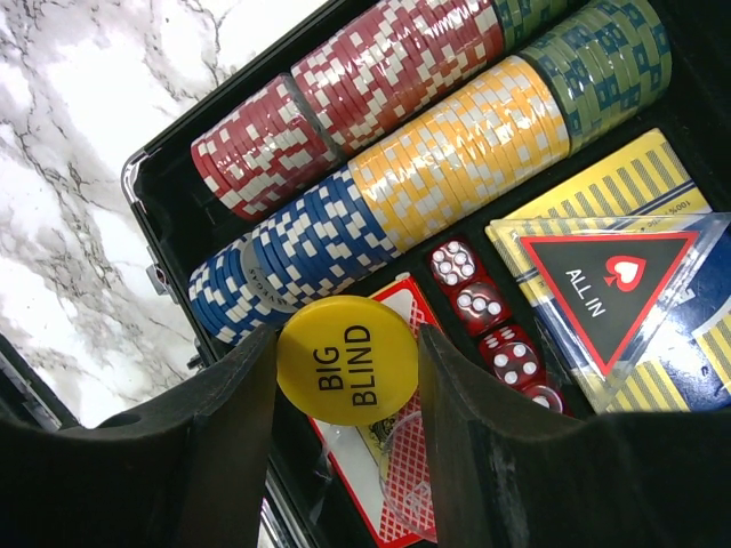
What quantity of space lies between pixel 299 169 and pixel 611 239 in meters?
0.11

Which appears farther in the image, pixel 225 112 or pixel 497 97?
pixel 225 112

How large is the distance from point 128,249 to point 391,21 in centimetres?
17.1

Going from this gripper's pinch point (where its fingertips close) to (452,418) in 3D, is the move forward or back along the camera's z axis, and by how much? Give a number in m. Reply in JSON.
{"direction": "back", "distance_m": 0.066}

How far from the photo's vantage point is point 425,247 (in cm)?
16.9

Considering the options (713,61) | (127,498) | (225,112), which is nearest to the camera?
(127,498)

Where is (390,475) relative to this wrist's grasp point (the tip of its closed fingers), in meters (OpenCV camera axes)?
(0.014, 0.056, 0.021)

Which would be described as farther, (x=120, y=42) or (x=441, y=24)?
(x=120, y=42)

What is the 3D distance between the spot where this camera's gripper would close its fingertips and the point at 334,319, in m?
0.009

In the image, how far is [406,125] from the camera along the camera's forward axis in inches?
6.16

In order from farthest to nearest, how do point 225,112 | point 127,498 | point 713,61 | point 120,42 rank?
1. point 120,42
2. point 225,112
3. point 713,61
4. point 127,498

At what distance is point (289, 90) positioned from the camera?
0.16m

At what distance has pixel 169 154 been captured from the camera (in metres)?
0.19

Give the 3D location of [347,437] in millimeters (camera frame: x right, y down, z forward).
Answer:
(-8, 63, 175)

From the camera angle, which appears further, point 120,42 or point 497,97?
point 120,42

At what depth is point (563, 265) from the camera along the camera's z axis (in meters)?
0.15

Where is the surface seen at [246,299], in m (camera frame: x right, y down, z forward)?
(-0.045, 0.009, 0.165)

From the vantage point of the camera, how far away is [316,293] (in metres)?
0.17

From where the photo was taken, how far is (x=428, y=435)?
0.12 meters

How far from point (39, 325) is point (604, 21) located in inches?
11.69

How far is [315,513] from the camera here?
0.552 ft

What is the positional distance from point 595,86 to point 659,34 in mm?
21

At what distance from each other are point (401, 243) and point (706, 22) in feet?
0.37

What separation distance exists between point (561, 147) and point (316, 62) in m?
0.09

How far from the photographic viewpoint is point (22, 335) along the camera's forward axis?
0.816ft

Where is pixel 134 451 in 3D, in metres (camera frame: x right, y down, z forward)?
(-0.028, 0.021, 0.052)

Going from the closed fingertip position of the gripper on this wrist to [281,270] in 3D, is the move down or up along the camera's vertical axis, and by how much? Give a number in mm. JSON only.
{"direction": "up", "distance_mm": 22}
